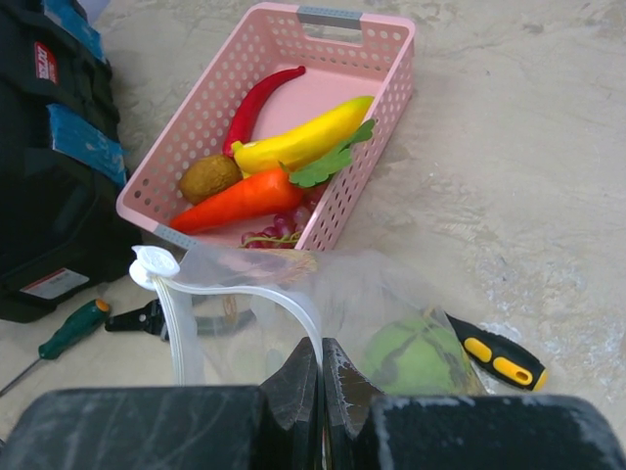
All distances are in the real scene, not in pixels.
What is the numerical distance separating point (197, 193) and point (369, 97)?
20.7 cm

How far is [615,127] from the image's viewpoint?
39.7 centimetres

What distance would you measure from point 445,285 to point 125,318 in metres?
0.334

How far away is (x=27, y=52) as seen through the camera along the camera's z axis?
447 mm

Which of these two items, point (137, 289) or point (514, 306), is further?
point (137, 289)

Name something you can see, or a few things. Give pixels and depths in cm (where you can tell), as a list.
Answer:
- yellow squash (305, 140): 41.0 cm
- zip-top bag (354, 294)
- pink basket (198, 127): 48.5 cm
- red chili (256, 98): 52.2 cm
- carrot (242, 199): 41.1 cm

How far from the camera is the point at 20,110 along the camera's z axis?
39.2 centimetres

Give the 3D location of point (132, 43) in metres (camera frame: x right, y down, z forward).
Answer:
(-0.290, -0.307, 0.691)

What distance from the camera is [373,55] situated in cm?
47.1

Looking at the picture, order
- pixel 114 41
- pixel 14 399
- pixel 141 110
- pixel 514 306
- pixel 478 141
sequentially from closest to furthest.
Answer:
pixel 514 306, pixel 478 141, pixel 14 399, pixel 141 110, pixel 114 41

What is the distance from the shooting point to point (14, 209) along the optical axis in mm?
359

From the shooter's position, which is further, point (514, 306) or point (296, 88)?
point (296, 88)

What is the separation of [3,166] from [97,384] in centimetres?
23.7

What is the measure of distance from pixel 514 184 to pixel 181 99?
0.447 metres

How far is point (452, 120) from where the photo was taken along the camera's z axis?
454 mm

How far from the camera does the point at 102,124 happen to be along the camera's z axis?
47.9 cm

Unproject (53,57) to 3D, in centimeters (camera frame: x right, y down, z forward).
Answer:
(-29.1, -19.9, 48.4)

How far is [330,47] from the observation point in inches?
19.42
